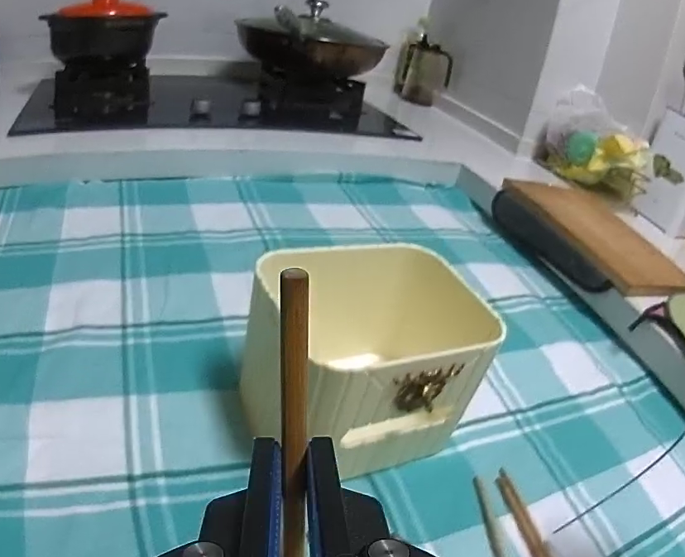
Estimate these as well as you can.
- I'd like the distance from the camera to pixel (258, 7).
- 1161 mm
- Compute the norm of the vector from pixel (325, 167) to pixel (258, 7).
- 635 mm
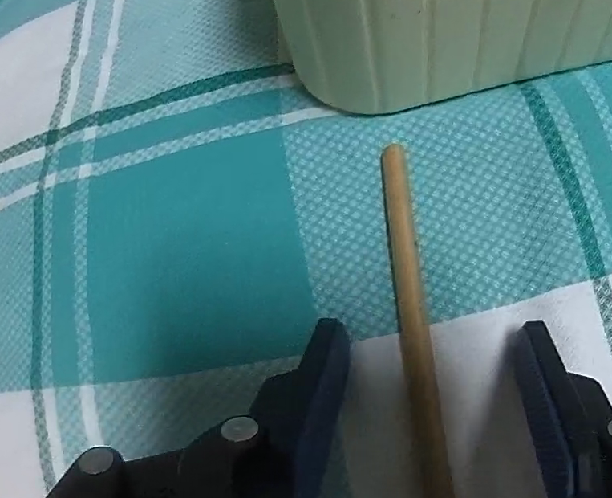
- I'd like the distance from the camera to pixel (531, 58).
- 130 mm
- Compute the norm of the vector from pixel (531, 58) to pixel (273, 444).
- 126 mm
